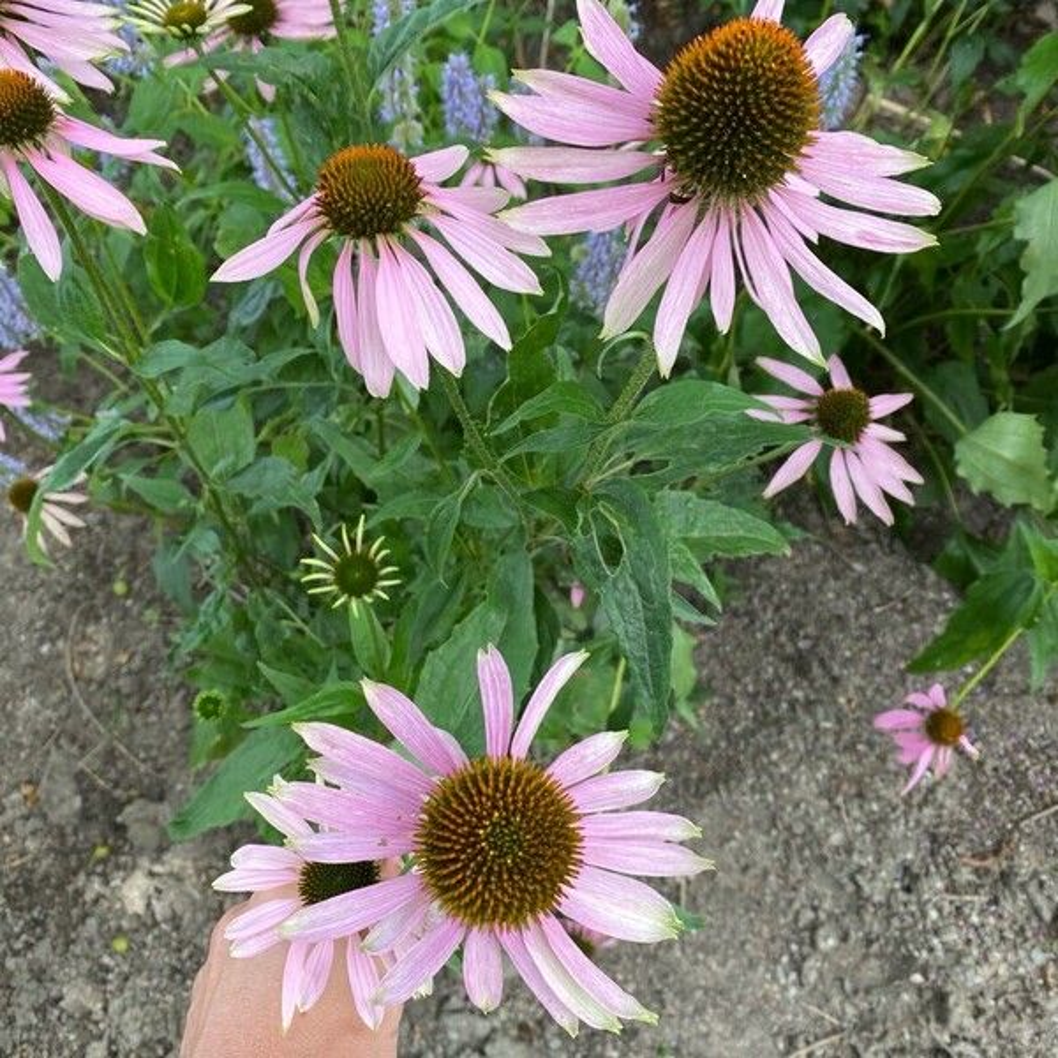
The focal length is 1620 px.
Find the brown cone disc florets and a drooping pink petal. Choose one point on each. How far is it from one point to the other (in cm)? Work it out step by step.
Brown cone disc florets: at (737, 110), depth: about 36.6 cm
Drooping pink petal: at (572, 163), depth: about 36.7 cm
Gap across the image: about 3.9 cm
Depth gap = 36.7 - 36.6 = 0.1 cm
Total distance = sqrt(gap across the image^2 + depth gap^2) = sqrt(3.9^2 + 0.1^2) = 3.9 cm
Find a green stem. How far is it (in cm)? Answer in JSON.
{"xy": [478, 441], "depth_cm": 42.4}
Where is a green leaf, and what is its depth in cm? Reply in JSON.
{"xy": [632, 588], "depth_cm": 40.2}
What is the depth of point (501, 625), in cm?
43.9
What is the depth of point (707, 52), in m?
0.372
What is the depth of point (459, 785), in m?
0.400
